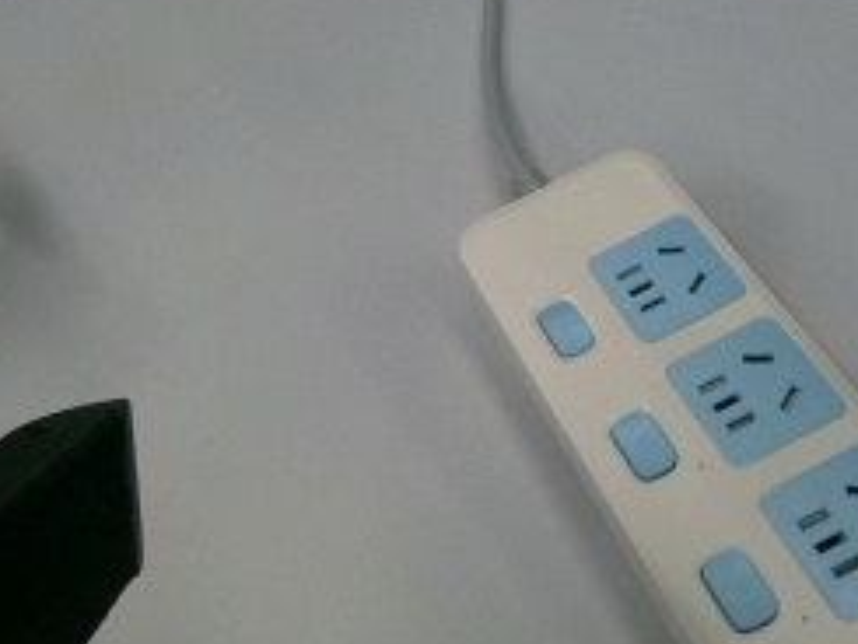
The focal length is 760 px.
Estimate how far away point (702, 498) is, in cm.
19.2
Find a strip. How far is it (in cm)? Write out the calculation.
Pixel: (698, 421)
Edge pixels: (613, 519), (849, 383)
Apparent span = sqrt((849 - 613)**2 + (519 - 383)**2) = 272 px
True span ~ 7.1 cm
Depth = focal length * true span / apparent span = 760 * 7.1 / 272 = 19.8 cm
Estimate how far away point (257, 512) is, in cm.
25.0
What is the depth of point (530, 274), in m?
0.233
